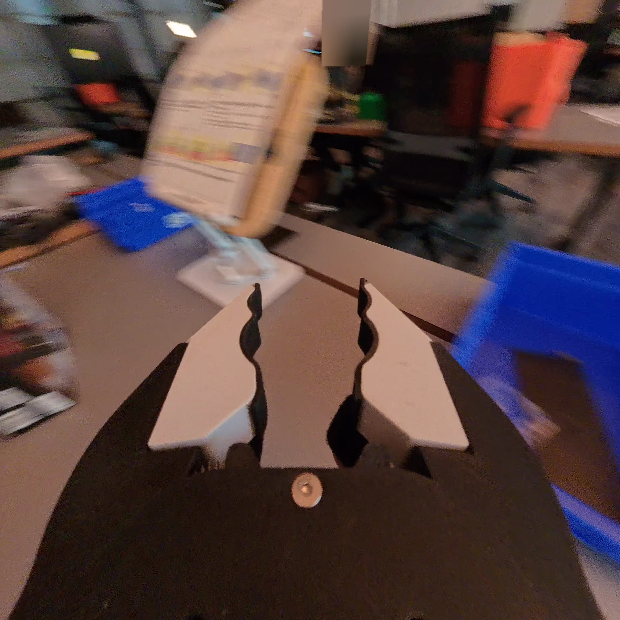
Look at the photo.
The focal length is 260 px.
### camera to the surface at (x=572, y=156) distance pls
2679 mm

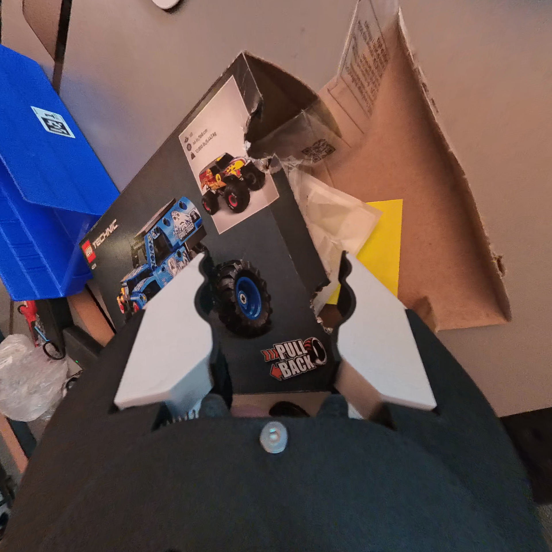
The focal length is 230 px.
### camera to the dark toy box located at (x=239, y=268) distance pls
147 mm

